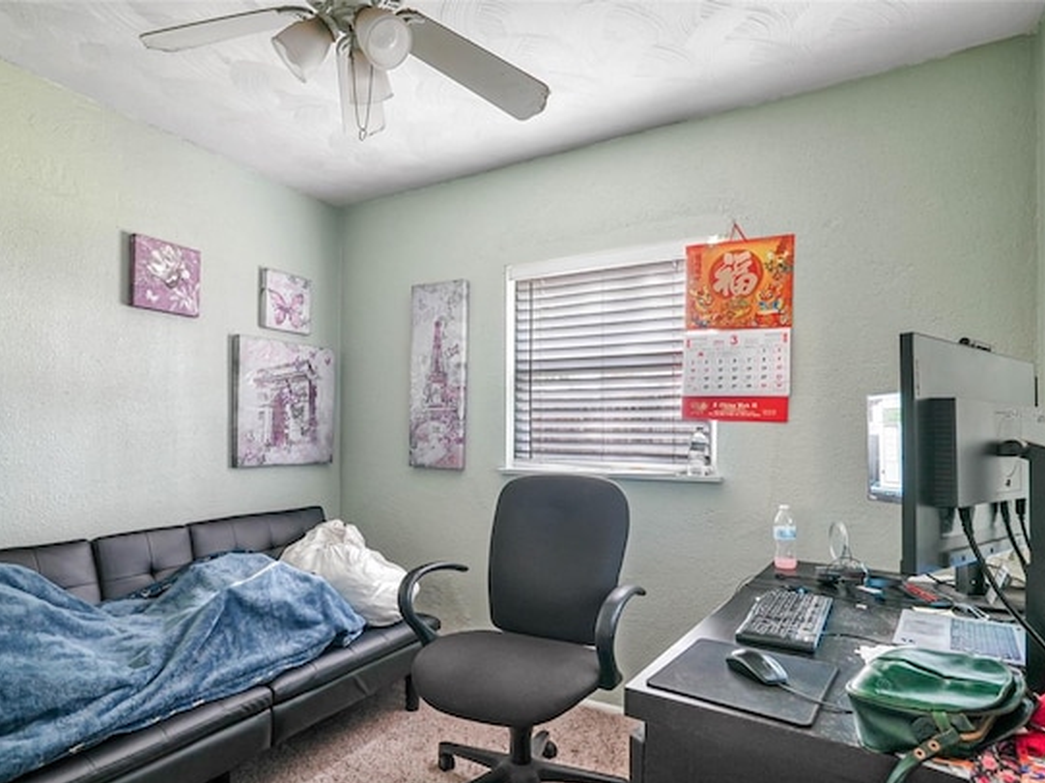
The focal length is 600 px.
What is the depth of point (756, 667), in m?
1.14
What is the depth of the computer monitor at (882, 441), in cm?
197.7
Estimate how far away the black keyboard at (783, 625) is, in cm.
144.0
